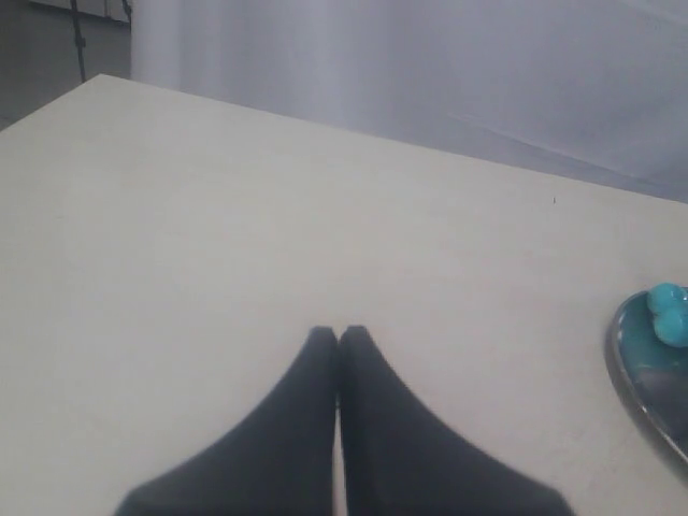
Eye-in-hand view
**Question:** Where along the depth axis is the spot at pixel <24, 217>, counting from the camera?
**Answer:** 0.423 meters

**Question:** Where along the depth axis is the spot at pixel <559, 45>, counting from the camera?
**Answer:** 0.899 meters

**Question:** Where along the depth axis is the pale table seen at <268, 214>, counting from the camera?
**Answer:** 0.484 meters

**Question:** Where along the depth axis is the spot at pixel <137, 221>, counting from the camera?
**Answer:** 0.442 meters

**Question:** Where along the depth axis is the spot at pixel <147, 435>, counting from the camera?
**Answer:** 0.289 meters

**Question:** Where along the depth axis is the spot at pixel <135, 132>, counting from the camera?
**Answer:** 0.568 meters

